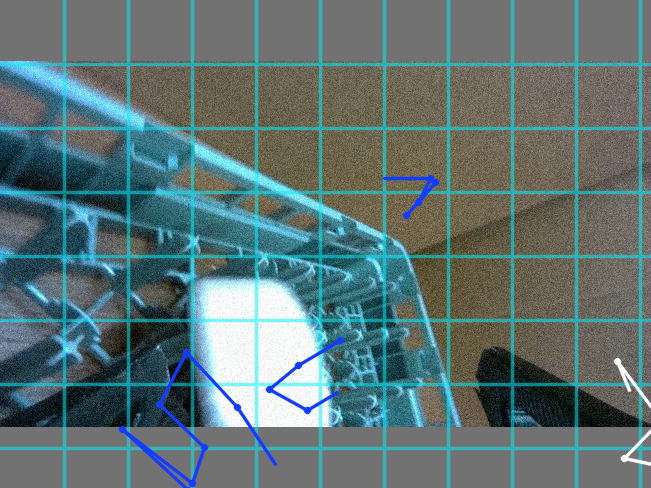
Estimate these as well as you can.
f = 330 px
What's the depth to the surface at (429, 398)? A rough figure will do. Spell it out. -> three hundred eighty-seven millimetres
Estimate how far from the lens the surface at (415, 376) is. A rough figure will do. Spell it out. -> three hundred ninety-eight millimetres
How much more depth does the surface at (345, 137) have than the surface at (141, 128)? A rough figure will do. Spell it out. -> two hundred twenty millimetres
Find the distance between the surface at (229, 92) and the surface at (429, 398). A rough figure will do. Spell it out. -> three hundred ninety-four millimetres
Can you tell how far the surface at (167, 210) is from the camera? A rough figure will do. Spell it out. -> two hundred twenty-nine millimetres
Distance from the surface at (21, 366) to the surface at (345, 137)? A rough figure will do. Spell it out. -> three hundred forty-one millimetres
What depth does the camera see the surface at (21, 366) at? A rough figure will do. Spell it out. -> one hundred twenty millimetres
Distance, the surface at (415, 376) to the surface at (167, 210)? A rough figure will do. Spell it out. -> three hundred thirty-four millimetres
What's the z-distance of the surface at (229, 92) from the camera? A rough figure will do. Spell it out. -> three hundred one millimetres
